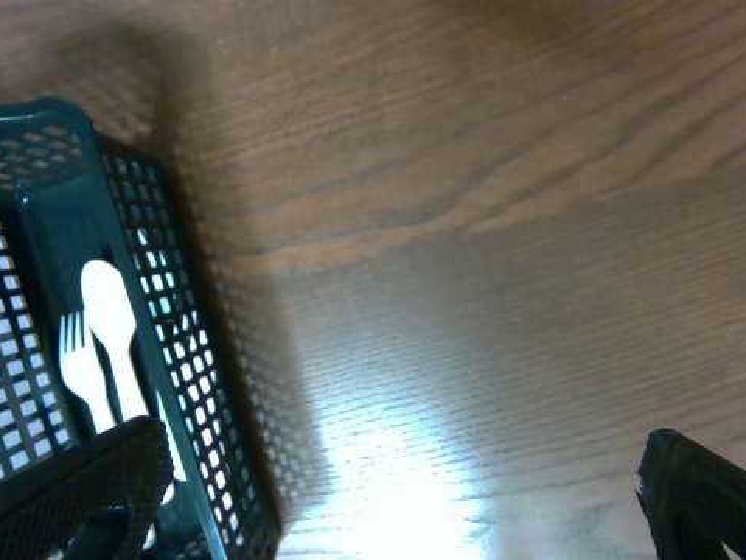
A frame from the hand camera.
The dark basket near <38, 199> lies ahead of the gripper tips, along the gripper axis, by 0.231 meters.
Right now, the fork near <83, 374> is 0.297 meters from the gripper tips.
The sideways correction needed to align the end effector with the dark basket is 0.228 meters left.
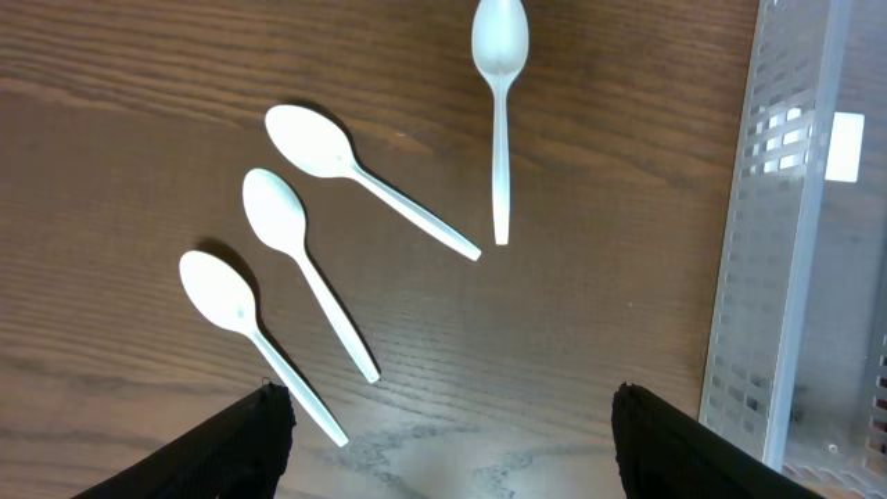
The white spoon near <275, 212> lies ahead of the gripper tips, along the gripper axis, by 0.217 meters.
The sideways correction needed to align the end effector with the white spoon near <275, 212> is 0.117 meters left.
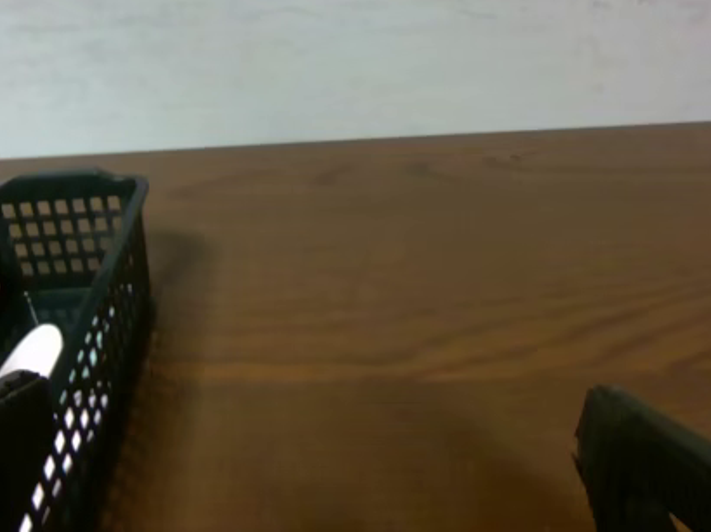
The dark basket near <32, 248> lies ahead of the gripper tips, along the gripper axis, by 0.273 meters.
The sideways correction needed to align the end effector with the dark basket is 0.196 meters left.
